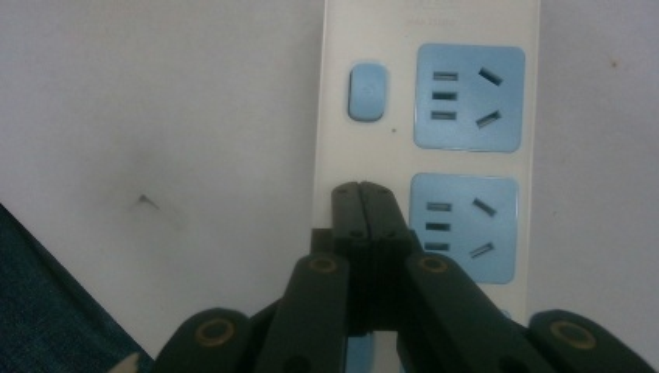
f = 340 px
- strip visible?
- Yep
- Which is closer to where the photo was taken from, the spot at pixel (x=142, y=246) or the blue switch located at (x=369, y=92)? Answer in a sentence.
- Of the blue switch located at (x=369, y=92) and the spot at pixel (x=142, y=246), the one nearer the lens is the blue switch located at (x=369, y=92).
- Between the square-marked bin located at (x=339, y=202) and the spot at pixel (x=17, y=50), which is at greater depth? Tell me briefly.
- No square-marked bin in view, so I can't say.
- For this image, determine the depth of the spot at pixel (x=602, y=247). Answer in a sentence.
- The z-distance from the camera to the spot at pixel (x=602, y=247) is 0.136 m.
